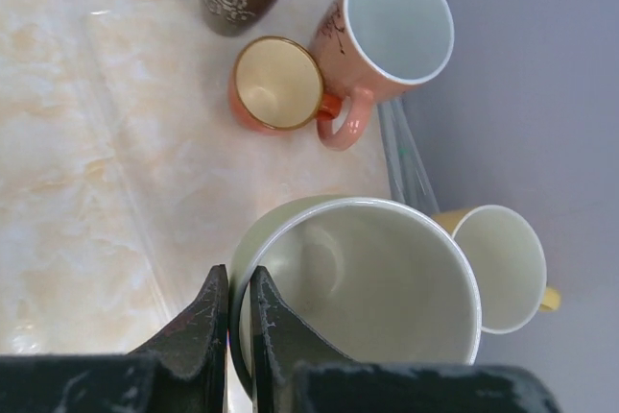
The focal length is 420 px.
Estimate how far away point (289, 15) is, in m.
0.35
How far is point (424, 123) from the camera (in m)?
0.40
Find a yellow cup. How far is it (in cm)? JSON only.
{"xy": [492, 233], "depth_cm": 28.5}
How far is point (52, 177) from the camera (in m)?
0.28
